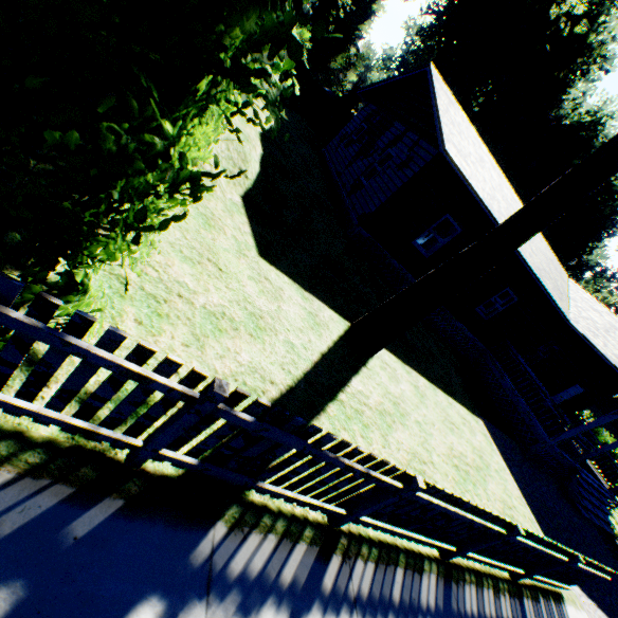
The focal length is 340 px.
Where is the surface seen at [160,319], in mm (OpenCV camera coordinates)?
(-1814, 115, 4097)

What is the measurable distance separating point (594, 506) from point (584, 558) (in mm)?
13297

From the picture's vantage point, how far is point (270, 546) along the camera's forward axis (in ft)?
10.8

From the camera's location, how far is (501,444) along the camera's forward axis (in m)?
12.0

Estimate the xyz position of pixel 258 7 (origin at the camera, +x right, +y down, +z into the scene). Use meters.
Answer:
(-0.21, -1.23, 1.33)

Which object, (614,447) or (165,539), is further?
(614,447)

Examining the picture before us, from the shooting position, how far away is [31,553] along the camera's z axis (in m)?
2.09

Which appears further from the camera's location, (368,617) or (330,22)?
(330,22)

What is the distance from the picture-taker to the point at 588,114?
35958 millimetres

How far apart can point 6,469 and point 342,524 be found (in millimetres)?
3341

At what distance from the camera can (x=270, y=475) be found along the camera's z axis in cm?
334

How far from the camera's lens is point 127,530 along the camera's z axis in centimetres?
252

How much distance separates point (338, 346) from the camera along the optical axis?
729 cm

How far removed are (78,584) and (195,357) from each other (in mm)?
2286

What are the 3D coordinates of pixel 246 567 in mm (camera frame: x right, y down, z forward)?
(-550, 2236, 3003)

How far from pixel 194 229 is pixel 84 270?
3.58 meters

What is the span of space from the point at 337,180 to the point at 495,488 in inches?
510

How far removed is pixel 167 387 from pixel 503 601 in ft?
22.4

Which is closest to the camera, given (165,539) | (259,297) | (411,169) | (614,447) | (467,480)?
(165,539)

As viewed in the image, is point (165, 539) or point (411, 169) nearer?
point (165, 539)

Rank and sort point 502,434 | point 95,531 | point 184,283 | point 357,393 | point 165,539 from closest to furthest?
point 95,531, point 165,539, point 184,283, point 357,393, point 502,434

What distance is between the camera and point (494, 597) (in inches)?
222

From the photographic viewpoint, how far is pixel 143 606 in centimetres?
234
